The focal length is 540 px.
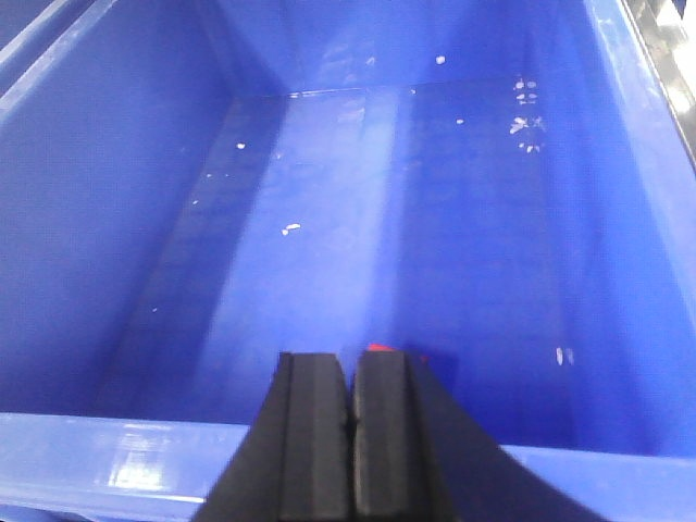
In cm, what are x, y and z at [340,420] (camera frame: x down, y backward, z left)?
(3.0, -9.1, 0.1)

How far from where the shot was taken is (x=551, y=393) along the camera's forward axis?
321 millimetres

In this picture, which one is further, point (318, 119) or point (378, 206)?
point (318, 119)

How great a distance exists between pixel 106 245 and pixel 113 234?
0.012 meters

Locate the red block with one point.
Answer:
(380, 348)

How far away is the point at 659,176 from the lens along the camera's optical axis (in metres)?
0.196

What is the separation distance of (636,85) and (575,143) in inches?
3.73

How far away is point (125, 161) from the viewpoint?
42.0 centimetres

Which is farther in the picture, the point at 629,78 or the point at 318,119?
the point at 318,119

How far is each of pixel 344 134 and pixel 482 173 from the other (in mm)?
146

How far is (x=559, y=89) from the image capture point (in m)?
0.384

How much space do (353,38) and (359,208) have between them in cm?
19.3

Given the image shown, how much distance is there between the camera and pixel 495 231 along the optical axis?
1.362 ft

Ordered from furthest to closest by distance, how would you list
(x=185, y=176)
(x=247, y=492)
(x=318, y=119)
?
(x=318, y=119) > (x=185, y=176) > (x=247, y=492)

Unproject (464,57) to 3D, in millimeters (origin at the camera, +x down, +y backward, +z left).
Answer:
(-186, -538, -116)

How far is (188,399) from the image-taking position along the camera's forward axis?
1.189 feet

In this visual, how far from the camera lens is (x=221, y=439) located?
16.3 centimetres

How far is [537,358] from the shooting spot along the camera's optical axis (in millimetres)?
337
